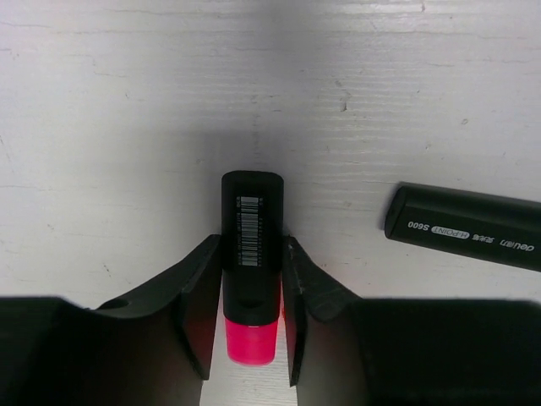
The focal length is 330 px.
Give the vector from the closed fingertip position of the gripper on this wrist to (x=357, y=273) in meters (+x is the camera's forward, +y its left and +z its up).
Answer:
(0.006, -0.049, -0.015)

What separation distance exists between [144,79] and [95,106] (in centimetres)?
2.3

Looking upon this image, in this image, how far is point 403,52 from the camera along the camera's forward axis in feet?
0.347

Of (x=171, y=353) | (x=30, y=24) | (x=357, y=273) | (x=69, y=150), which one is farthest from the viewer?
(x=357, y=273)

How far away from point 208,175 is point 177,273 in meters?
0.049

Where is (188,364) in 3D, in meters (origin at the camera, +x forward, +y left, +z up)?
(0.083, 0.019, -0.040)

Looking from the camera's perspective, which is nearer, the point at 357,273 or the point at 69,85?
the point at 69,85

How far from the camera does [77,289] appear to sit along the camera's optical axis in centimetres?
17.6

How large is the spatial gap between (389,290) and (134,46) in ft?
0.488

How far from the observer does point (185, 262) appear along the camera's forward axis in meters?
0.107

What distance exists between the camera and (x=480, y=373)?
0.029 m

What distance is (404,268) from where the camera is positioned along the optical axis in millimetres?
152

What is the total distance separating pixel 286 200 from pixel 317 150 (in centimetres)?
2.5

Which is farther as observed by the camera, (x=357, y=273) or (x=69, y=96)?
(x=357, y=273)

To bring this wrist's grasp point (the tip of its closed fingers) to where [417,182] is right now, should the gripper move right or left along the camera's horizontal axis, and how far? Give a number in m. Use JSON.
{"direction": "right", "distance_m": 0.065}

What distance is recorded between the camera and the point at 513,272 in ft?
0.489

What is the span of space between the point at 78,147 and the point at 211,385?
0.168 metres

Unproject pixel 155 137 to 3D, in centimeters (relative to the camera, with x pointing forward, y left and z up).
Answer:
(12.7, 4.1, 2.6)

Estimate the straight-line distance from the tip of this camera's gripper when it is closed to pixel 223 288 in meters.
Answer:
0.024

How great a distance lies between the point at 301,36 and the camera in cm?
10.5

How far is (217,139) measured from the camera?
0.412 ft

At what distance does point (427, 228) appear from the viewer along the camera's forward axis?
127mm

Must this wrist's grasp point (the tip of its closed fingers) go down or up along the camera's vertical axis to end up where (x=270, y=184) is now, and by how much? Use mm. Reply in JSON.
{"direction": "up", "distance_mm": 25}

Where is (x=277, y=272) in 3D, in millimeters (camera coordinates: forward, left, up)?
(143, -6, -29)

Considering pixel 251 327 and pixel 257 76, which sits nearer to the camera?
pixel 257 76

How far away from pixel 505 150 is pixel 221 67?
0.106m

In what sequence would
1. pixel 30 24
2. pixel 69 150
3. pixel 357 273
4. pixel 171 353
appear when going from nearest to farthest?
1. pixel 171 353
2. pixel 30 24
3. pixel 69 150
4. pixel 357 273
